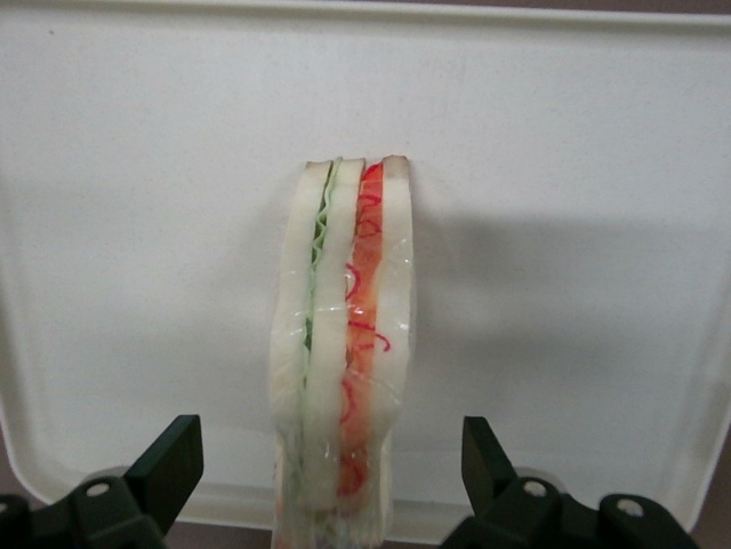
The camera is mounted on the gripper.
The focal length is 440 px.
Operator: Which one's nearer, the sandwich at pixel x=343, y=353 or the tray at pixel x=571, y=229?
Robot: The sandwich
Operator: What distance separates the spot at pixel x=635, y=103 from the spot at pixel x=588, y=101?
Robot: 1.9 cm
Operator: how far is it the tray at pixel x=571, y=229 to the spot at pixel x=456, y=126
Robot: 7.1 cm
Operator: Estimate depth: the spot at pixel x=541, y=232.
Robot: 20.3 cm
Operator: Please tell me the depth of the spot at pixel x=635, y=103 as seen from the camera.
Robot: 18.5 cm
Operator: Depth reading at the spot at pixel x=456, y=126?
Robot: 19.3 cm
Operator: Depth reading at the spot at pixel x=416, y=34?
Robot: 18.3 cm
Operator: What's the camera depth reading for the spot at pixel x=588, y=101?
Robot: 18.6 cm
